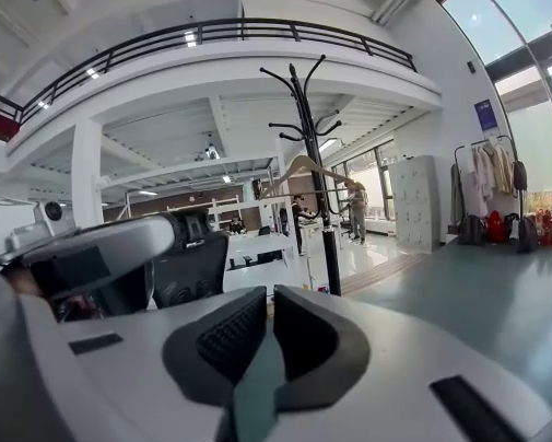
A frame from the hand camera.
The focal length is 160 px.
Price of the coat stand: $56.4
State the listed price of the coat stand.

The coat stand is listed at $56.4.

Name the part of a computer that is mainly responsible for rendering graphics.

The graphics processing unit (GPU).

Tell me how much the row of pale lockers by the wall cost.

The photo can't show what the lockers cost, so I can't tell.

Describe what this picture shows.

A wide-angle view from a gripper shows a bright, white two-level indoor space with a black coat stand, a hanger, lockers, a rail of clothes and large windows.

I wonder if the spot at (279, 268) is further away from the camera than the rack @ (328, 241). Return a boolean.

True

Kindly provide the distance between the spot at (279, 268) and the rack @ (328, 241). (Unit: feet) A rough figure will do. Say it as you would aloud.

Four feet

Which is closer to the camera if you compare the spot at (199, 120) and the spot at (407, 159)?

The spot at (199, 120)

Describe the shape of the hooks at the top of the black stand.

They are curved arms that bend outward and end in small rounded tips.

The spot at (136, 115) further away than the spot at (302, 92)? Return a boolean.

True

